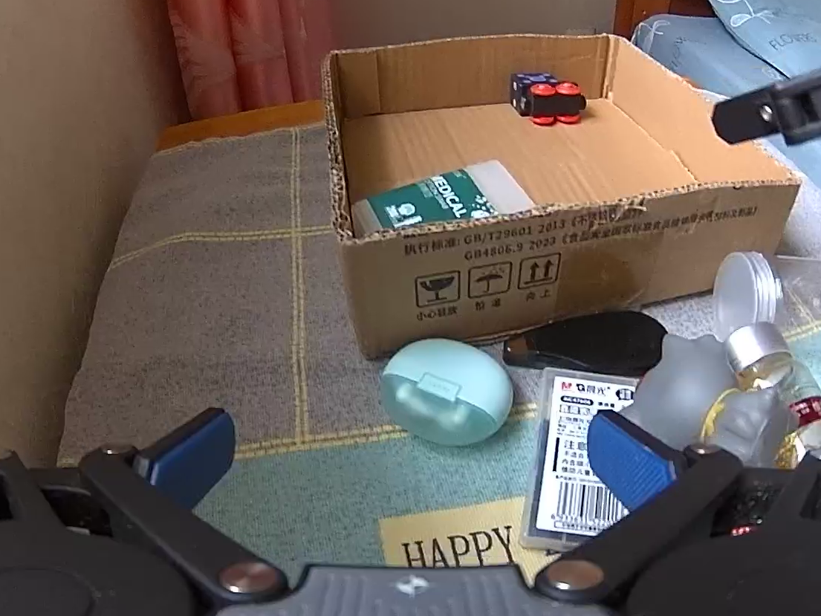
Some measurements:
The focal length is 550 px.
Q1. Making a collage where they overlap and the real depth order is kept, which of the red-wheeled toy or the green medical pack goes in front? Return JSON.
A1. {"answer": "the green medical pack"}

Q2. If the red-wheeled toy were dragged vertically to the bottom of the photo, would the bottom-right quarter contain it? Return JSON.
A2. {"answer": "yes"}

